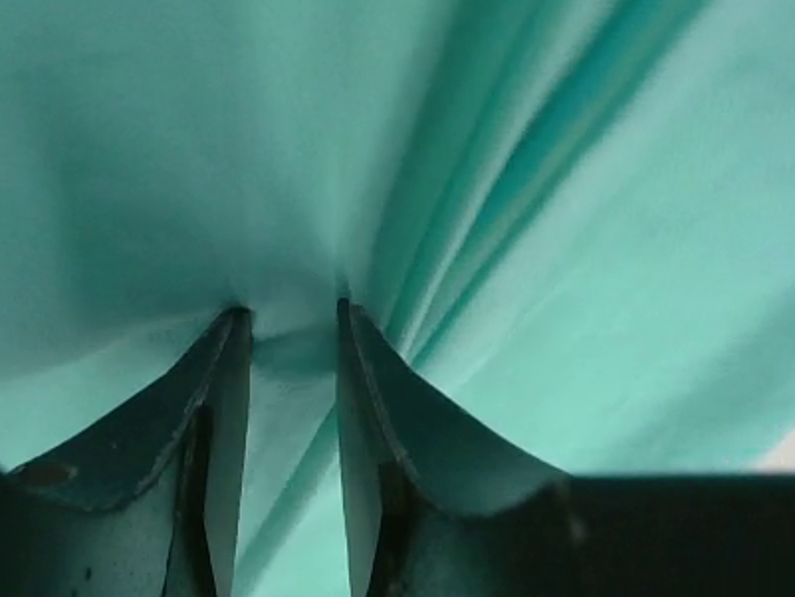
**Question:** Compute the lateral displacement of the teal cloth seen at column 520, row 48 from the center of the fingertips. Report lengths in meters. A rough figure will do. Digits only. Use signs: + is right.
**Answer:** +0.04

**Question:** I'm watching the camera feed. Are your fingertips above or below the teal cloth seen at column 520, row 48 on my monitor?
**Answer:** below

